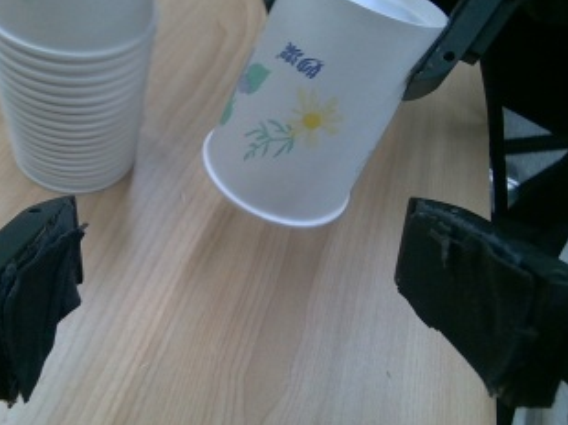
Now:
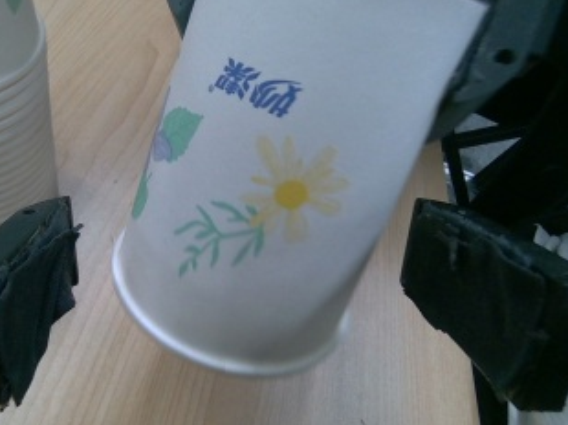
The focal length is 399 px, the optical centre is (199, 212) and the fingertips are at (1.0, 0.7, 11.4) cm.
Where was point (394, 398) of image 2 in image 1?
[419, 359]
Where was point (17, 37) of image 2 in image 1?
[136, 16]
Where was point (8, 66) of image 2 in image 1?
[129, 39]
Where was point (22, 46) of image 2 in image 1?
[139, 24]
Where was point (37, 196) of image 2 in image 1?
[124, 151]
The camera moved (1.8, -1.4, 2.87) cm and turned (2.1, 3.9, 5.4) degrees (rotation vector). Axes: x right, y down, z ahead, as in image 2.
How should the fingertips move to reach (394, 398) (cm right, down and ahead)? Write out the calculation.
Same point in image 1: (419, 359)
Lens distortion: small
Corrected for the turn = (419, 359) rotated by (-2.1, -3.9, -5.4) degrees = (400, 351)
Parallax in y = 351 - 398 = -47 px
Pixels from centre = 351 - 212 = 139 px
Depth = (focal length * move down - pixels from centre * move ahead) / parallax = (399 * (-1.4) - 139 * 2.87) / (-47) = (-558.6 - 398.93) / (-47) = -957.53 / (-47) = 20.4 cm
Right of the camera ≈ 10.1 cm
Down from the camera ≈ 9.6 cm
From the fingertips = (right, down, depth) - fingertips = (10.1, 9.6, 20.4) - (1.0, 0.7, 11.4) = (9.1, 8.9, 9.0) cm
Would the fingertips close on that exact spot? no
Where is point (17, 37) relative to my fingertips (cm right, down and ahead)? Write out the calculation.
Same point in image 1: (136, 16)
Lens distortion: small
Corrected for the turn = (136, 16) rotated by (-2.1, -3.9, -5.4) degrees = (92, 39)
Parallax in x = 92 - 17 = 75 px
Pixels from centre = 92 - 199 = -107 px
Depth = (focal length * move right - pixels from centre * move ahead) / parallax = (399 * 1.8 - (-107) * 2.87) / 75 = (718.2 - (-307.09)) / 75 = 1025.29 / 75 = 13.7 cm
Right of the camera = (x - centre x) * depth / focal length = (17 - 199) * 13.7 / 399 = -6.2 cm
Down from the camera = (y - centre y) * depth / focal length = (37 - 212) * 13.7 / 399 = -6.0 cm
From the fingertips = (right, down, depth) - fingertips = (-6.2, -6.0, 13.7) - (1.0, 0.7, 11.4) = (-7.2, -6.7, 2.3) cm
Would the fingertips close on that exact spot? no
